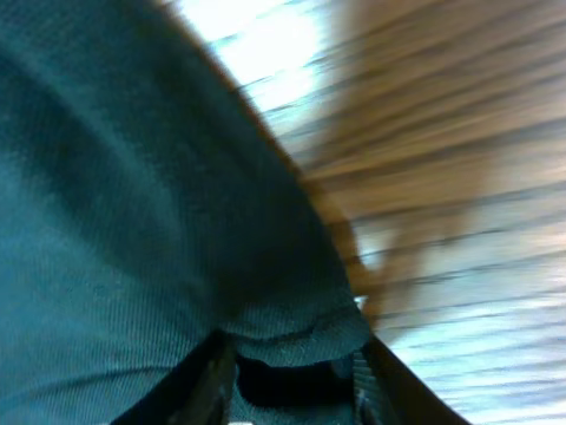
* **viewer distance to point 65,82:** 3 in
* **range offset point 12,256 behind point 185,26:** 1 in
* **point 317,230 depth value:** 3 in
